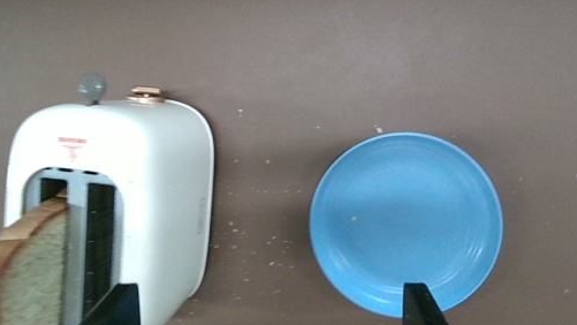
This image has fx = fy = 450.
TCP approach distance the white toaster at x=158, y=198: 19.6 cm
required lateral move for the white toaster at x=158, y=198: Left
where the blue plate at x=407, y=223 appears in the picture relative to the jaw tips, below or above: Above
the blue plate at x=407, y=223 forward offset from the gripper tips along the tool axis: 31.2 cm
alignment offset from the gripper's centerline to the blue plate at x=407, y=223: 12.4 cm right, 7.2 cm down
